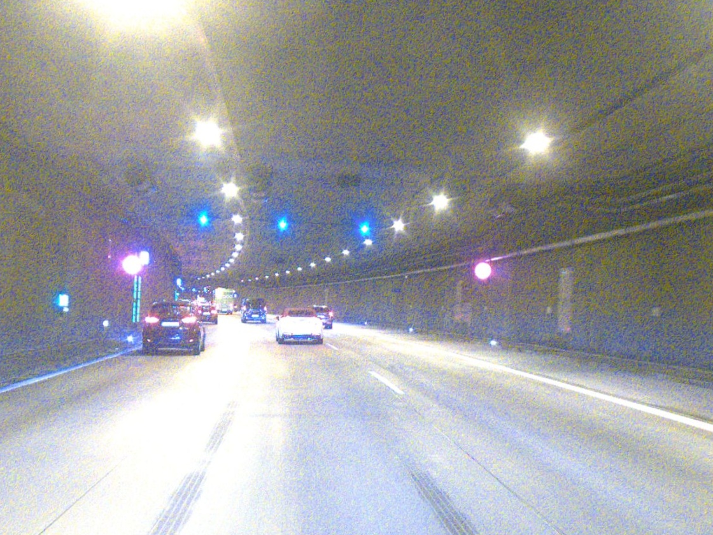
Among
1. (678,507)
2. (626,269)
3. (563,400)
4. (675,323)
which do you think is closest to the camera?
(678,507)

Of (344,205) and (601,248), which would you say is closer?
(601,248)

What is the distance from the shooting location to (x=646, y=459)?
10624 mm

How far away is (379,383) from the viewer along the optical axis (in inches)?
813

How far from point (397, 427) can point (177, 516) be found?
606 centimetres

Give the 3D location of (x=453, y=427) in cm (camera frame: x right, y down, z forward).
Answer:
(126, 198, 1332)

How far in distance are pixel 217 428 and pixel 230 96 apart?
25.7 feet

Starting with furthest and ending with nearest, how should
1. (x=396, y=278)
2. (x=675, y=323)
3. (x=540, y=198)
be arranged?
1. (x=396, y=278)
2. (x=540, y=198)
3. (x=675, y=323)

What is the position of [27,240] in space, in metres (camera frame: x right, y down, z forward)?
(-8.33, -0.66, 26.00)

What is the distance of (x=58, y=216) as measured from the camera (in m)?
29.5

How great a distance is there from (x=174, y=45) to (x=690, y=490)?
9906mm

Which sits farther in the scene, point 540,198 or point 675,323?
point 540,198

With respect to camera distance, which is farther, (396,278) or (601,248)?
(396,278)

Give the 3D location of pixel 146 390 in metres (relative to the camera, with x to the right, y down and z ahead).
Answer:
(-3.77, 2.10, 18.31)

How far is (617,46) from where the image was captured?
14119mm

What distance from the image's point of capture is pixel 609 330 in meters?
30.1

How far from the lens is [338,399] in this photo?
55.9ft

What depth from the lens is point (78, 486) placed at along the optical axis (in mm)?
8618

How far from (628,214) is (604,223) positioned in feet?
10.7

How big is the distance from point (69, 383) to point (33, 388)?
158cm

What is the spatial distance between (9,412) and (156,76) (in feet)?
19.9

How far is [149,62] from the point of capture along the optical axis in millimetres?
16573

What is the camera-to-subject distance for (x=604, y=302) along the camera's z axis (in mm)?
30660
